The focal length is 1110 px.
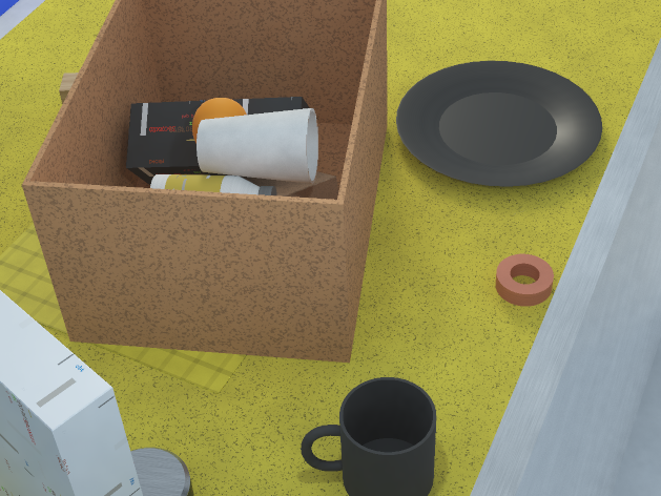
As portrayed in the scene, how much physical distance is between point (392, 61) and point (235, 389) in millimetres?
599

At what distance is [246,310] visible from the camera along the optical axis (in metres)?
1.11

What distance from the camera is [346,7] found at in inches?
51.43

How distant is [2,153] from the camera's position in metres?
1.42

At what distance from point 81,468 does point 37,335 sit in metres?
0.10

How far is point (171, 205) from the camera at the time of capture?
1020mm

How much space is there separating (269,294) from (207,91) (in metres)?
0.43

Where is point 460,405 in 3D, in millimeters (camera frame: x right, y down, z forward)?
(130, 157, 1100)

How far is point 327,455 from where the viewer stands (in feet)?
3.49

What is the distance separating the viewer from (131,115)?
4.131 feet

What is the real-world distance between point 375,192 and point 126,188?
38.6cm

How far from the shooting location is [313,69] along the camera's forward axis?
1.38 metres

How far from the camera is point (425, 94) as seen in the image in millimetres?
1452

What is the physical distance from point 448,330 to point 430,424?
0.610ft

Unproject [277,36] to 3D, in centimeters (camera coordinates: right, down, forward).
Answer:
(-6.4, -25.8, 134.7)

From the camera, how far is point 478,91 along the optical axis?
4.807ft

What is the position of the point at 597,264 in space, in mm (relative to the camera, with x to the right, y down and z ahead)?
(155, 9, 638)

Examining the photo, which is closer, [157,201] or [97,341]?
[157,201]

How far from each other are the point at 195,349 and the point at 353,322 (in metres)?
0.17
